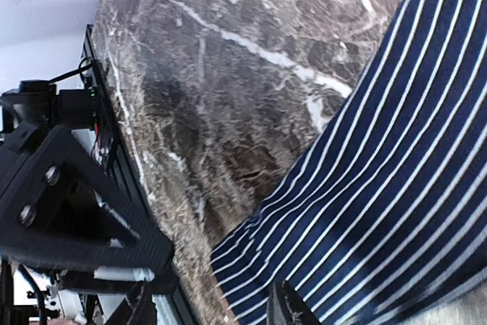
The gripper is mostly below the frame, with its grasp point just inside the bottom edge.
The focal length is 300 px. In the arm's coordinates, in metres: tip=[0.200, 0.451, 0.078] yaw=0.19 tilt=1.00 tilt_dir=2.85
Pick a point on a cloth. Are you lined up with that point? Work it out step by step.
Cloth: pixel (378, 225)
Going straight down, the gripper lands at: (305, 269)
Error right in the picture ≈ 0.030 m
Error up in the picture ≈ 0.026 m
Picture right, in the arm's axes = (cos(yaw), sin(yaw)) = (cos(0.19), sin(0.19)) = (0.982, 0.189)
Picture up, in the arm's axes = (-sin(yaw), cos(yaw)) = (-0.189, 0.982)
Move = error right × picture right + error up × picture up = 0.030 × (0.982, 0.189) + 0.026 × (-0.189, 0.982) = (0.025, 0.031) m
Goal = tip + move = (0.200, 0.451) + (0.025, 0.031) = (0.225, 0.482) m
Distance to move = √(0.025² + 0.031²) = 0.040 m
Lined up (within 0.02 m)? 0.040 ≥ 0.02, so no
